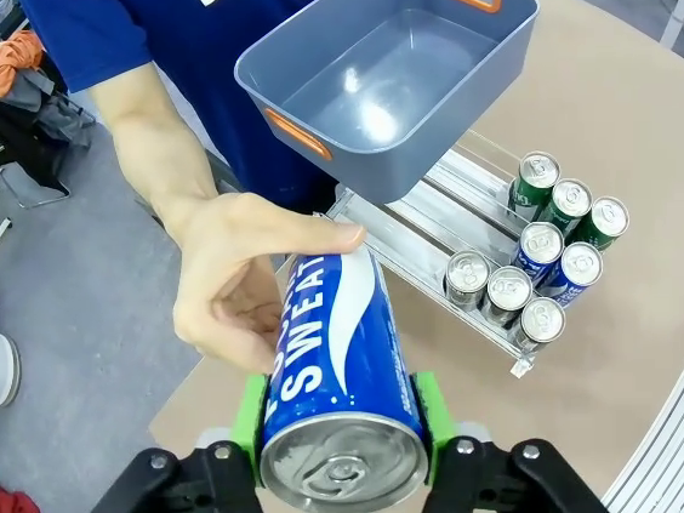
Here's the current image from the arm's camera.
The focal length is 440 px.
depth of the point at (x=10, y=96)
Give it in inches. 56.1 in.
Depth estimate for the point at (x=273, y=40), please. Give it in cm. 38.3 cm.
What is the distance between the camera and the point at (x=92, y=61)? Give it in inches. 15.2 in.
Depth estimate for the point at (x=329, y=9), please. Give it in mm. 405 mm.
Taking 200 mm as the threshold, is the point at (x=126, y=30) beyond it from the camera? Yes.
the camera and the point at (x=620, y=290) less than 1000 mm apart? Yes.
